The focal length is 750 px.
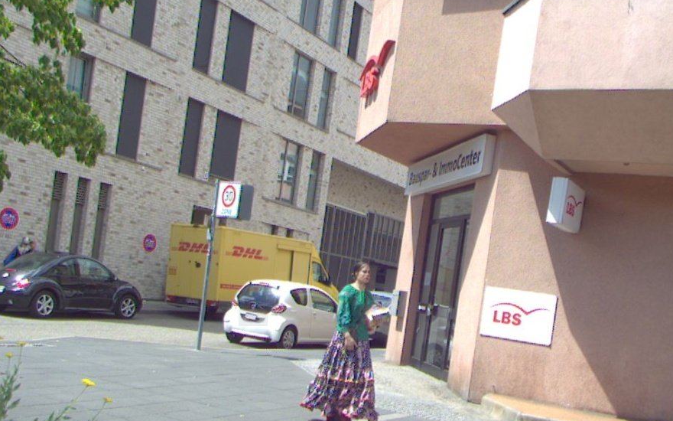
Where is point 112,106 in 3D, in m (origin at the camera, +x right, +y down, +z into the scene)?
(-6.63, -2.89, 23.68)

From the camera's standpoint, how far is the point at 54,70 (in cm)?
547

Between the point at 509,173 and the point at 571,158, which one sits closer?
the point at 571,158

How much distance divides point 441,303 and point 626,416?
485 centimetres

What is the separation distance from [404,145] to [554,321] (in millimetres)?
4171

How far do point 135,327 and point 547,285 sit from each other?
11.3 metres

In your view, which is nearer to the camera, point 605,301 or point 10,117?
point 10,117

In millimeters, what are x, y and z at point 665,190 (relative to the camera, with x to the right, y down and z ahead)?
(3948, -233, 8879)

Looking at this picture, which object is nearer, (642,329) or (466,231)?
(642,329)

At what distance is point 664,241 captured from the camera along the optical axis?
8.78 metres

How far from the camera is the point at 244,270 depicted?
74.8 feet

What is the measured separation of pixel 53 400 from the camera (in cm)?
743

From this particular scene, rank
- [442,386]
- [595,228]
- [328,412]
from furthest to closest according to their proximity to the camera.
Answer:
[442,386] > [595,228] > [328,412]

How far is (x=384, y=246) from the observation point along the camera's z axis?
4639cm

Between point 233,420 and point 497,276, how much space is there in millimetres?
4198

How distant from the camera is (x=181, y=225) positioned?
1029 inches

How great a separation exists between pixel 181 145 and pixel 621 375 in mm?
19599

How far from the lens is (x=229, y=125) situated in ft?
92.1

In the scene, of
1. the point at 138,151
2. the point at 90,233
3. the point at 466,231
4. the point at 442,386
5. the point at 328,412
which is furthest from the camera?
the point at 138,151

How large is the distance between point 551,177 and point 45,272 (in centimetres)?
1238

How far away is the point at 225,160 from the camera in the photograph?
91.8 ft

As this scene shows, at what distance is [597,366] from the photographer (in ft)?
29.4

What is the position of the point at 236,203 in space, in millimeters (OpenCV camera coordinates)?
(-1714, -75, 13447)
